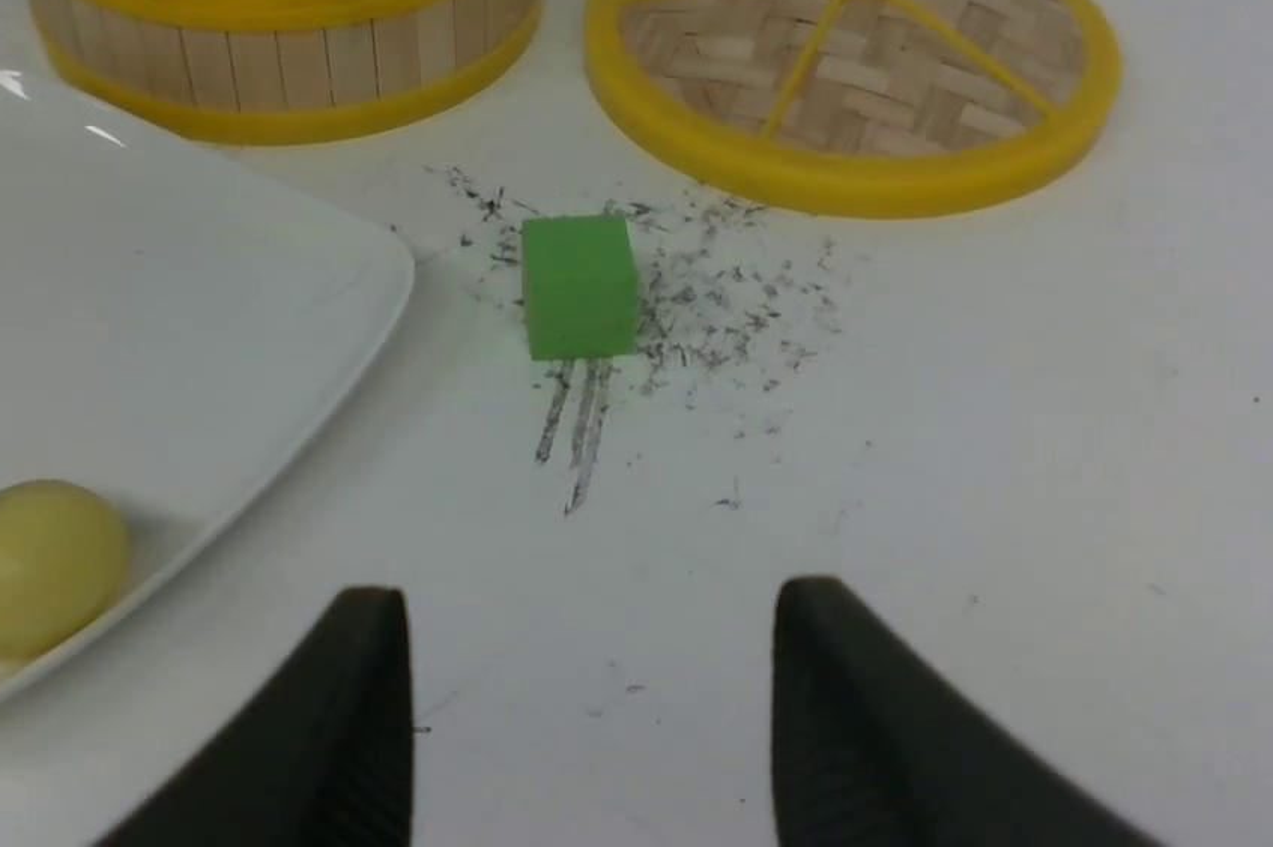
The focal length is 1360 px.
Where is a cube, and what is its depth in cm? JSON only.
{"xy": [574, 259], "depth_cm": 44.0}
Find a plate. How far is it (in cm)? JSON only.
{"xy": [27, 301], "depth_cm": 46.5}
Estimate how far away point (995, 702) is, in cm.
36.4
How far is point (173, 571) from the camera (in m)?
0.368
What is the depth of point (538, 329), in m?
0.446
